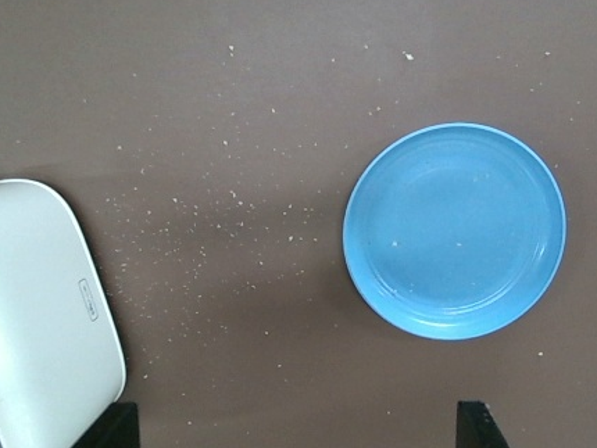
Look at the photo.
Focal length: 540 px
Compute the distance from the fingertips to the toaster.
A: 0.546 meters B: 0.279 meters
B
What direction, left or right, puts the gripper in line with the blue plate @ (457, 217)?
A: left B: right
B
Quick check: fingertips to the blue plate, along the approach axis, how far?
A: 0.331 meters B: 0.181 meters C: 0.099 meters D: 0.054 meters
A
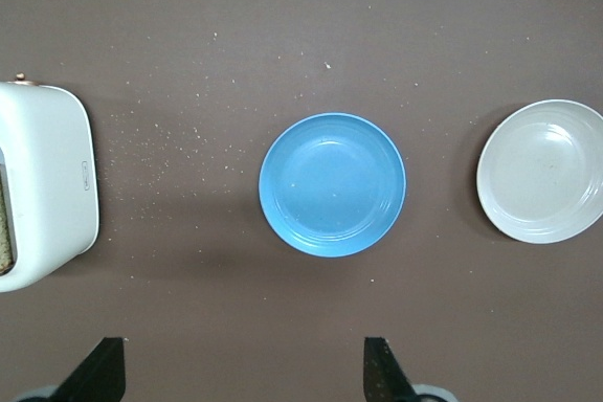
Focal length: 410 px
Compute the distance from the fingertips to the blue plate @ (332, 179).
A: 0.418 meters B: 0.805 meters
A
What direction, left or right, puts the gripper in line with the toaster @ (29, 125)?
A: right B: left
B
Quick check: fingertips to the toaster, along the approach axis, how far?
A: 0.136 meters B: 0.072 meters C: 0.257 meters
C
